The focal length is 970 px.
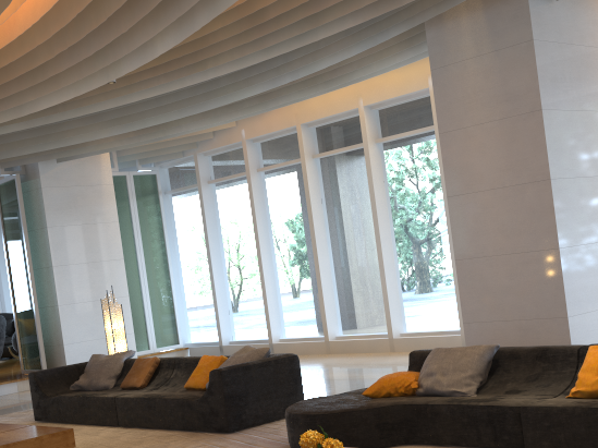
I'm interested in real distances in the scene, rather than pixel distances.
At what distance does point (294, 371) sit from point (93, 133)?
20.8 feet

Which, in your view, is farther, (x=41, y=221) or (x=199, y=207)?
(x=199, y=207)

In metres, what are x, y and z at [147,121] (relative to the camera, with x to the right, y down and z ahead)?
(-2.01, -1.36, 13.43)

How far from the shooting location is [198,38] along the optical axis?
33.9 ft

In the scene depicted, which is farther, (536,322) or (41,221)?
(41,221)

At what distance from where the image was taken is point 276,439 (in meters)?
7.86

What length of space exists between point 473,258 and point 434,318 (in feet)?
13.6

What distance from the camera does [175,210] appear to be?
17.9 m

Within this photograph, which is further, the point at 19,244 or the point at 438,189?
the point at 19,244

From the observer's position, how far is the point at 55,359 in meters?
16.0

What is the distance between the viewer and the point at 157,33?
29.0ft

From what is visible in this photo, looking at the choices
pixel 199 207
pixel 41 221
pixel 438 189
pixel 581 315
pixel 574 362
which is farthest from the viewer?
pixel 199 207

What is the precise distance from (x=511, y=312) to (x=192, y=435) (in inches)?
123

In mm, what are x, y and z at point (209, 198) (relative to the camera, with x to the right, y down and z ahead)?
(-1509, -420, 16928)

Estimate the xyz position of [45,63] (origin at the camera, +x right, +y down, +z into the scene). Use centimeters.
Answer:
(-262, -166, 1060)

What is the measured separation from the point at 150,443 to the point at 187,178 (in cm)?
931

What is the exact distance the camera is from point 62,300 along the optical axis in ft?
52.0

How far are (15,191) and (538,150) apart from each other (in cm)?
1000

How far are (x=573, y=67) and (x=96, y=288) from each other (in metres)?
9.69

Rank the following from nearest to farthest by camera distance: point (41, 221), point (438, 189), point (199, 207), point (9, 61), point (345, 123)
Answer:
point (9, 61) < point (438, 189) < point (345, 123) < point (41, 221) < point (199, 207)

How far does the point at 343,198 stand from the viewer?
1448 cm

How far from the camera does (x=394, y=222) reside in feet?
44.9

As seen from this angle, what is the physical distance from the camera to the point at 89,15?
918 centimetres
